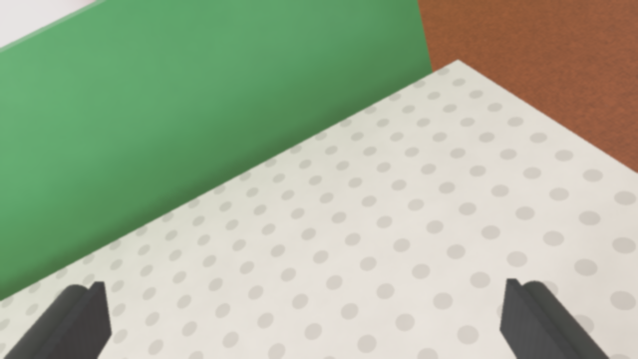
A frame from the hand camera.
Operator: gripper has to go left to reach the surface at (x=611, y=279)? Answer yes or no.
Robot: No.
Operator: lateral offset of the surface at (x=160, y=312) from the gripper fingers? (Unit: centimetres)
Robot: Left: 14.8 cm.
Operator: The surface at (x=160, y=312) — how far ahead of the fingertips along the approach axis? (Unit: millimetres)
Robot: 337 mm.
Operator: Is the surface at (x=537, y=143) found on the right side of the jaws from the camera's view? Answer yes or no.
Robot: Yes.
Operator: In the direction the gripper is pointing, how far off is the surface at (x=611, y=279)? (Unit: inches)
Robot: 8.9 in.
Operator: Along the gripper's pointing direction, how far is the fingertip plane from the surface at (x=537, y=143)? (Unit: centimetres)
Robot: 37.6 cm.
